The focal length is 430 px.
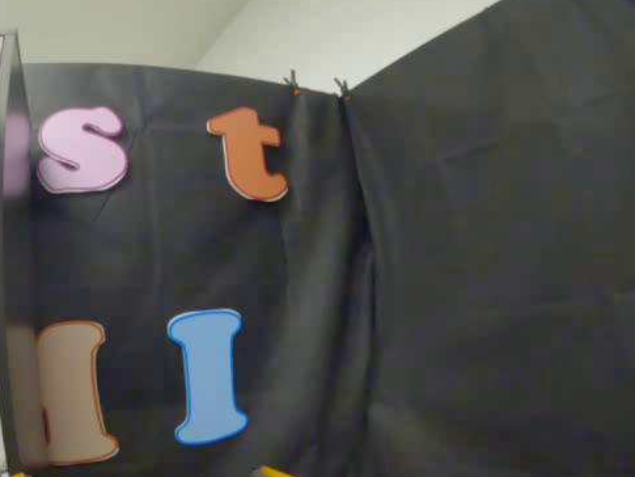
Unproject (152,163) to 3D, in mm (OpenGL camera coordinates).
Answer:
(-335, 189, -833)

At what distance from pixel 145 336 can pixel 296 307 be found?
1.153ft

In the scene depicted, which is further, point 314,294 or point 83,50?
point 83,50

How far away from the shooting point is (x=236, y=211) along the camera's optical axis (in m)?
0.916

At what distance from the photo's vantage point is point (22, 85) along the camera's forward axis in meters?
0.528

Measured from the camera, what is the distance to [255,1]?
195.3cm

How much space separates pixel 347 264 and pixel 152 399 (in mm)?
578

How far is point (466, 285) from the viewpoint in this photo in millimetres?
875

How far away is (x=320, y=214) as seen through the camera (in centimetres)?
105.9

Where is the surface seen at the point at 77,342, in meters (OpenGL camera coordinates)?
(-0.418, -0.209, -0.634)

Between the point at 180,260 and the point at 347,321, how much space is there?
1.450 ft

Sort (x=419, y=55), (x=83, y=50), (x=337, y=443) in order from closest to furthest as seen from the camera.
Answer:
(x=337, y=443) < (x=419, y=55) < (x=83, y=50)

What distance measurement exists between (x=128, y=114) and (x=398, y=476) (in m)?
1.131

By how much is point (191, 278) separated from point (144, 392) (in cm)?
27.2

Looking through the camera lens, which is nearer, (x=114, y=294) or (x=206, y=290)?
(x=114, y=294)

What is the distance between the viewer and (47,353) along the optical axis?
0.595 metres

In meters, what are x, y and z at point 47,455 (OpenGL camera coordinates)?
(-0.449, -0.441, -0.536)

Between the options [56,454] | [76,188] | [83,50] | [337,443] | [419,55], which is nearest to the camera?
[56,454]

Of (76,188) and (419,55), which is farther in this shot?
(419,55)

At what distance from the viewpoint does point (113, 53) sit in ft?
6.933

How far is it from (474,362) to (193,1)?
87.23 inches

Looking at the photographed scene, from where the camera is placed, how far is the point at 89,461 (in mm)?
579

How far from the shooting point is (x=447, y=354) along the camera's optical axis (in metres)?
0.872
